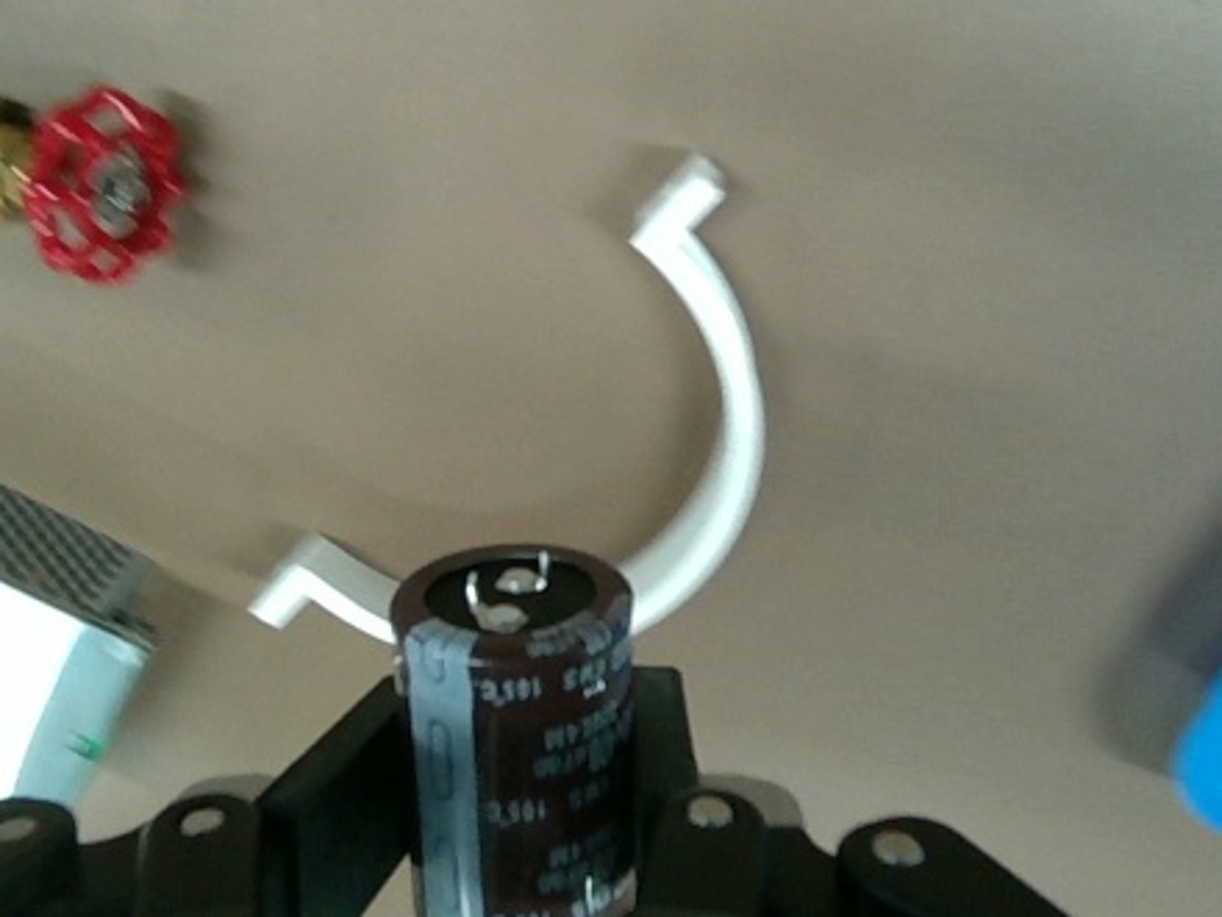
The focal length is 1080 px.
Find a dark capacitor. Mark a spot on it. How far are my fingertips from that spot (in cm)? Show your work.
Where the fingertips would meet: at (519, 763), depth ≈ 16.4 cm
Dark capacitor: at (515, 746), depth ≈ 12.3 cm
Ahead = object depth − fingertip depth = 12.3 − 16.4 = -4.1 cm
Right of the fingertips ≈ 0.2 cm
Down from the fingertips ≈ -1.8 cm
Straight-line distance = √(ahead² + right² + down²) = √((-4.1)² + 0.2² + (-1.8)²) = 4.5 cm
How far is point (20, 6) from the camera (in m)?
0.29
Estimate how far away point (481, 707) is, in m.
0.12
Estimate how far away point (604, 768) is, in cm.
12.9
